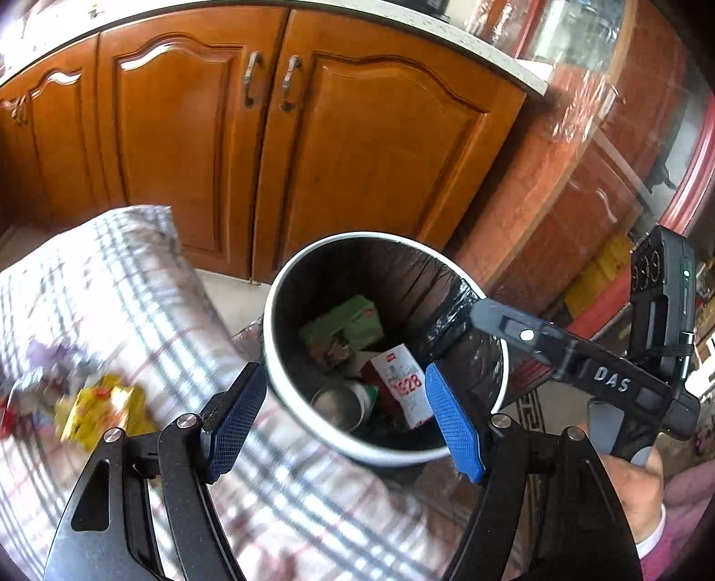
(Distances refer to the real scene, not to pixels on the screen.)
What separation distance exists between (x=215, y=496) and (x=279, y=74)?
1.855 feet

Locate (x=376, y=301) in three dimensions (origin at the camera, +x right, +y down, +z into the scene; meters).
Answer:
(0.021, 0.012, 0.323)

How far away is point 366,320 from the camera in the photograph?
0.312 metres

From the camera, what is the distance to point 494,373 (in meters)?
0.216

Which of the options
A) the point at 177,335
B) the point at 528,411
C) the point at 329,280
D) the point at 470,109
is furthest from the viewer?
the point at 528,411

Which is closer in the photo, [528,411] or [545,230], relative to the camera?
[545,230]

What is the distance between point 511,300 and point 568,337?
56.8 cm

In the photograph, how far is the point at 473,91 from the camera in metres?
0.388

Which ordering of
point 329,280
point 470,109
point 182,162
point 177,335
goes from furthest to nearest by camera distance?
point 182,162
point 470,109
point 329,280
point 177,335

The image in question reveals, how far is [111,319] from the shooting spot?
0.490ft

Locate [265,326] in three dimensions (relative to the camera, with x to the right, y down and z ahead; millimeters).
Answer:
(-59, 23, 176)

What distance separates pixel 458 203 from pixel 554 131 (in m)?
0.281

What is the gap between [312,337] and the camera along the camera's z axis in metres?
0.298

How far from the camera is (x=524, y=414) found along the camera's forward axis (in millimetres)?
806

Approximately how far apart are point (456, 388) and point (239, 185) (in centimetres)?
59.5

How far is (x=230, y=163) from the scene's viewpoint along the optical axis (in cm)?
50.2

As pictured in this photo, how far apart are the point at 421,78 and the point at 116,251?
1.681 feet

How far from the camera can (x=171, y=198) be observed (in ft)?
1.820

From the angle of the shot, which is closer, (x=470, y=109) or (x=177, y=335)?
(x=177, y=335)

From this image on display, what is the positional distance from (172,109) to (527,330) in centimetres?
66.0

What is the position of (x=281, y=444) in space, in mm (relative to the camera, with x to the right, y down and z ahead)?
(-43, 90, 141)

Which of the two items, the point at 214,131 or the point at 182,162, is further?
the point at 182,162

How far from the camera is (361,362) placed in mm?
299
